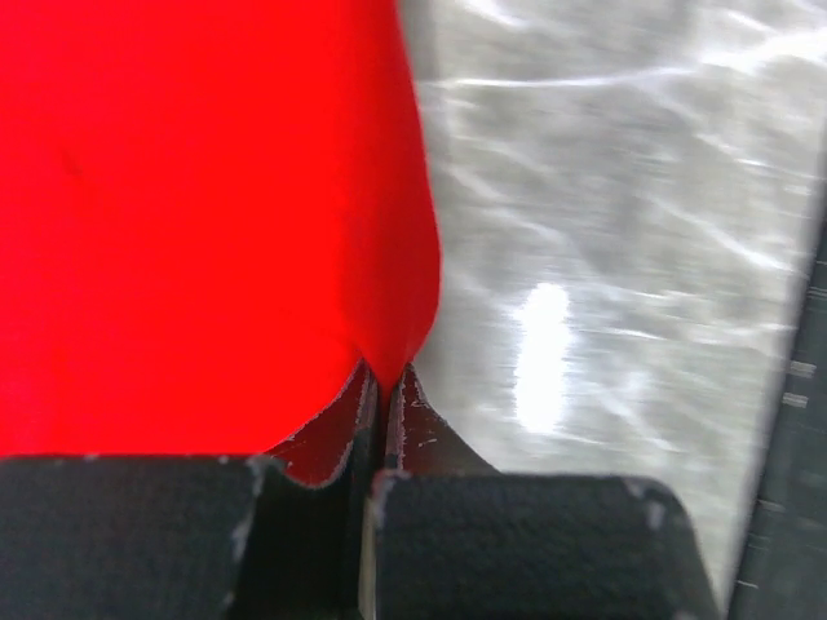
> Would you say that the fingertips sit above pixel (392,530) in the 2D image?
Yes.
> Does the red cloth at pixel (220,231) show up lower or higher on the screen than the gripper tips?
The red cloth at pixel (220,231) is higher in the photo.
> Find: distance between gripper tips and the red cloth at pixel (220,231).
The gap is 3.1 inches.
